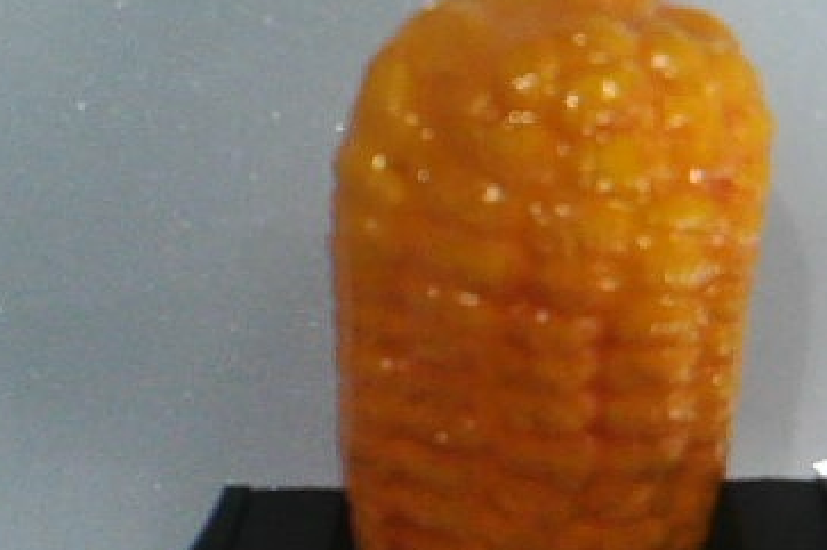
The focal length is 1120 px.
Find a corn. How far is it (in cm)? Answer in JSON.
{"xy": [558, 270], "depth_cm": 9.6}
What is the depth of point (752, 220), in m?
0.10
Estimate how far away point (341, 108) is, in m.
0.14
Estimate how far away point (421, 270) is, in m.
0.10
